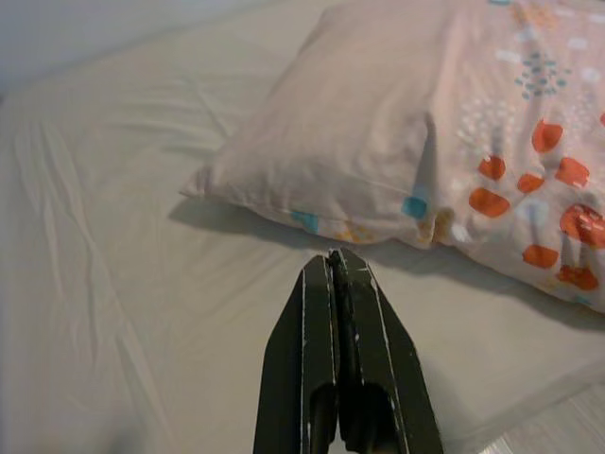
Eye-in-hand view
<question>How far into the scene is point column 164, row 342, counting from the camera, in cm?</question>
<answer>approx. 43 cm</answer>
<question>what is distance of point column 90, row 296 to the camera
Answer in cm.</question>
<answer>approx. 46 cm</answer>
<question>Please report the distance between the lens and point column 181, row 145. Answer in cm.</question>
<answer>approx. 59 cm</answer>
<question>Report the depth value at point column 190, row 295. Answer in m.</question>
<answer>approx. 0.46 m</answer>
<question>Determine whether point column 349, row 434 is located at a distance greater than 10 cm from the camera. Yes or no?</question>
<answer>no</answer>
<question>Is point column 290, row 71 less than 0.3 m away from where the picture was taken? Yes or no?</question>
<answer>no</answer>
